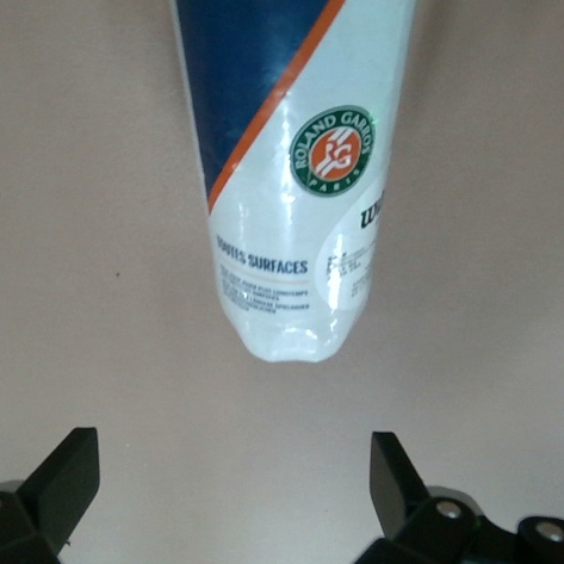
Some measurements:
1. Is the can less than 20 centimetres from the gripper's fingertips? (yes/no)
Yes.
